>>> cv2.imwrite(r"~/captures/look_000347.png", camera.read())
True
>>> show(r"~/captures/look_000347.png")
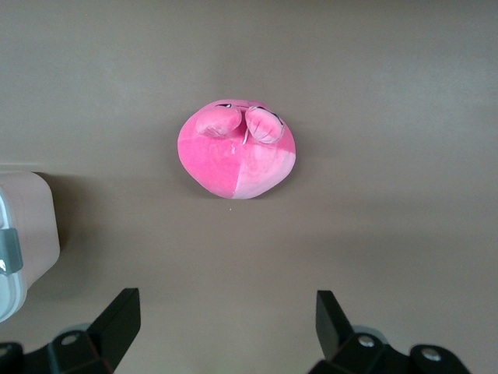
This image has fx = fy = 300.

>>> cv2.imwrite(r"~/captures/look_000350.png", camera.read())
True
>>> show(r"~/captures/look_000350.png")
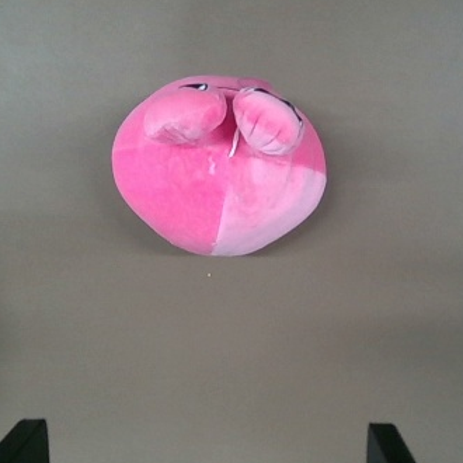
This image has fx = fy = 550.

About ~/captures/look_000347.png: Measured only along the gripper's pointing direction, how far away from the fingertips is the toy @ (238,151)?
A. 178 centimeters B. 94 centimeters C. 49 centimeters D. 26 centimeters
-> D.
